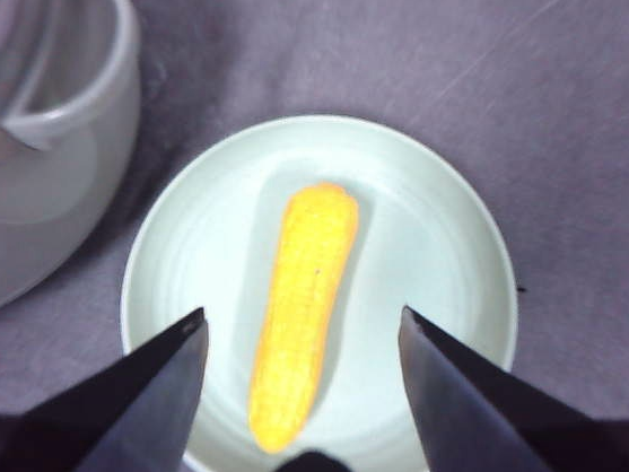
How far does the corn near <303, 308> sit from the pale-green plate near <444, 236>? Roughly is fine. Answer: around 4 inches
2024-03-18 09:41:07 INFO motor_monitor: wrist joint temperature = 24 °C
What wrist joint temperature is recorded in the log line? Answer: The recorded wrist joint temperature is 24 °C.
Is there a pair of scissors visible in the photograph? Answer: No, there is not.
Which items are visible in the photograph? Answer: The photograph shows a yellow ear of corn on a pale plate, part of a light-coloured rounded container, a grey surface, and dark gripper fingers.
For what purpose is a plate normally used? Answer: Holding or serving food.
